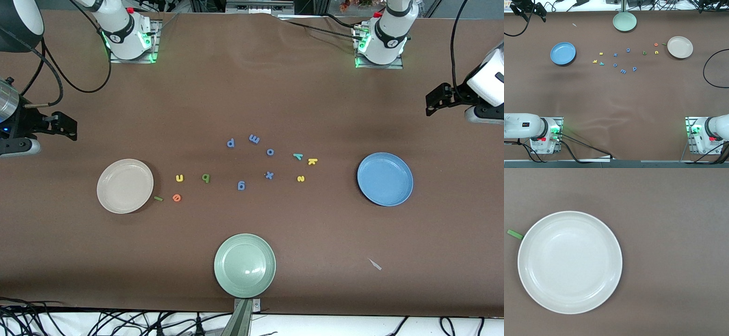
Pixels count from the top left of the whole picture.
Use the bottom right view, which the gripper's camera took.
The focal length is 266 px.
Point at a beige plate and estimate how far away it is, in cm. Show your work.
Pixel: (570, 262)
Edges: (518, 262), (622, 262)
Span in pixels = 622 - 518 = 104 px
Real span: about 19.9 cm
Depth = focal length * real span / span in pixels = 266 * 19.9 / 104 = 50.9 cm
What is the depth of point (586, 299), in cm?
52.9
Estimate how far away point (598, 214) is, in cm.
51.3
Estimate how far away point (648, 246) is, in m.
0.524
